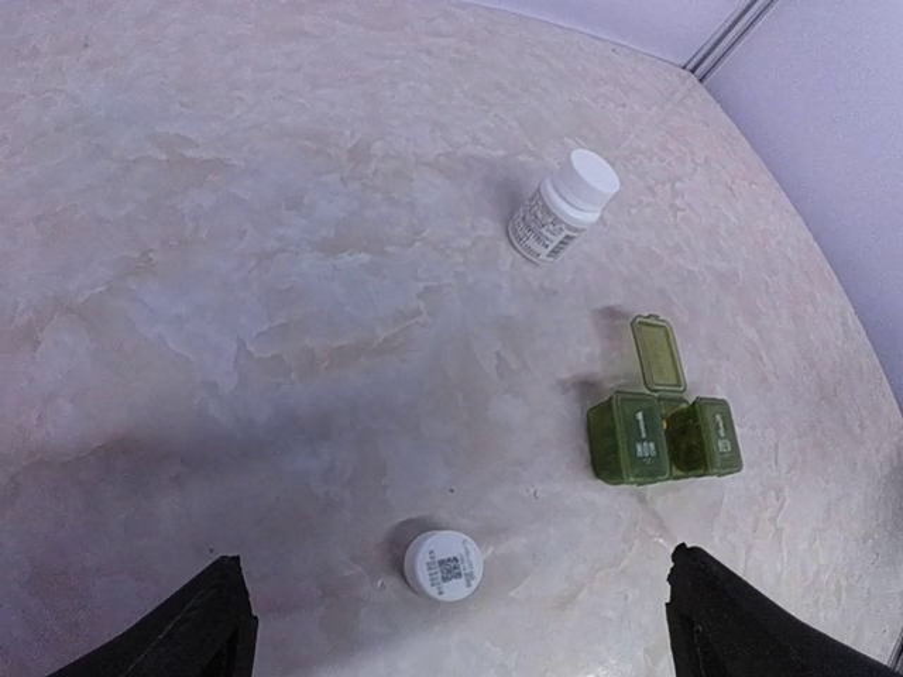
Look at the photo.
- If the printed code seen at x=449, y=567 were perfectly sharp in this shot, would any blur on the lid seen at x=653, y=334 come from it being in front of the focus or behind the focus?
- Behind the focus
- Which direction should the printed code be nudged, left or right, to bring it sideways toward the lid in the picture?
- Right
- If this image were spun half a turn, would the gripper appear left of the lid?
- No
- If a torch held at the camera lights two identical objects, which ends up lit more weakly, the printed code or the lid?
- The lid
